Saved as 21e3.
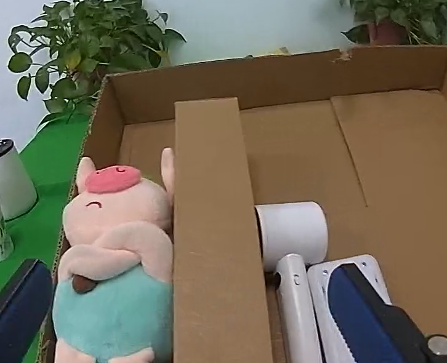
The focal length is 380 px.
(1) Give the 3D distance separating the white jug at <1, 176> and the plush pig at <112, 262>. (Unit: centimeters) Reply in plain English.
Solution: They're about 35.2 cm apart.
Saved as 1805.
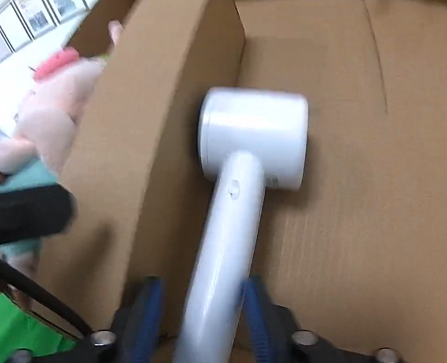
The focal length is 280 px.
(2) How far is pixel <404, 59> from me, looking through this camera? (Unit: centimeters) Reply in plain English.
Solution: About 19.0 cm from the camera.
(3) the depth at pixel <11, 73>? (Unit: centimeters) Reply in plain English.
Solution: I'd estimate 135.9 cm.
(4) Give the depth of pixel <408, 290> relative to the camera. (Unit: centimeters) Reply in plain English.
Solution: It's 13.6 cm away.
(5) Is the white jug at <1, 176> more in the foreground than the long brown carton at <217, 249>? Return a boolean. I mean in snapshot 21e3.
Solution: False
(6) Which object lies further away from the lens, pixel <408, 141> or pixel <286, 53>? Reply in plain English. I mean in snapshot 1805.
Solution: I think pixel <286, 53>.
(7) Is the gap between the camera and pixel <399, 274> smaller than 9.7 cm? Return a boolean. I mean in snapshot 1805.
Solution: False
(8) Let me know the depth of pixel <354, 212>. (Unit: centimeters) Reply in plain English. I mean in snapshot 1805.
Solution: Depth: 16.6 cm.
